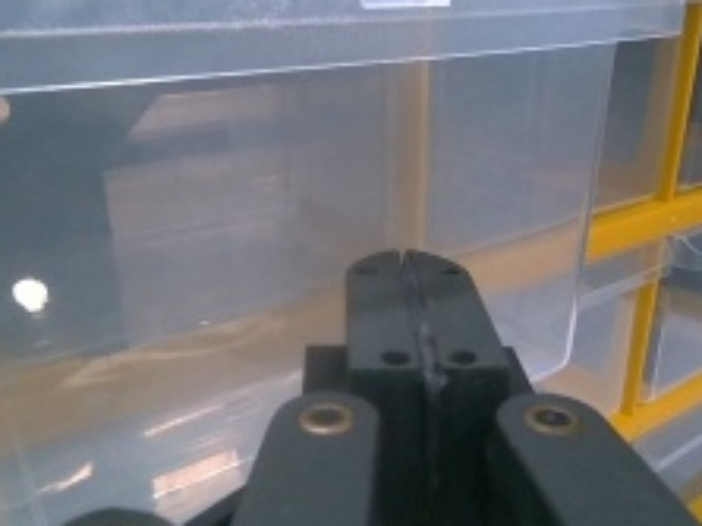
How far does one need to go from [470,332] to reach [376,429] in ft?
0.082

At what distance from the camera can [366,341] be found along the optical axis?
0.090 m

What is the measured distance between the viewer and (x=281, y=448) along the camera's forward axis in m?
0.069

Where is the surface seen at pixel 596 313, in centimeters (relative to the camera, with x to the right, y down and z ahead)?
(9.3, 1.9, 26.0)

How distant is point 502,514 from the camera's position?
0.253ft

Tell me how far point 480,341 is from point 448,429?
0.041ft

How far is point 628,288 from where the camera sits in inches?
9.81

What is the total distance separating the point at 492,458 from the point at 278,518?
2.8 cm

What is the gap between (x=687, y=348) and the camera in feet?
1.014

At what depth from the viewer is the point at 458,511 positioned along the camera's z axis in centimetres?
8.5

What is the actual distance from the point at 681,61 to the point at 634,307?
9.4 cm

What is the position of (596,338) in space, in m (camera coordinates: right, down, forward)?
(0.095, 0.029, 0.266)

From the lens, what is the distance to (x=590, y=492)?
6.2cm

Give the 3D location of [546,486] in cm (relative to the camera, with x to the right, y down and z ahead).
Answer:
(1.8, 2.1, 6.4)

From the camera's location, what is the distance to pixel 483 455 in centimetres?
8.3

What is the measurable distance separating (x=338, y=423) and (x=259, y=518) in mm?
17

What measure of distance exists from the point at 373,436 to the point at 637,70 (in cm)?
20.0

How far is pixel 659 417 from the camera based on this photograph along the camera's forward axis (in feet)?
1.002
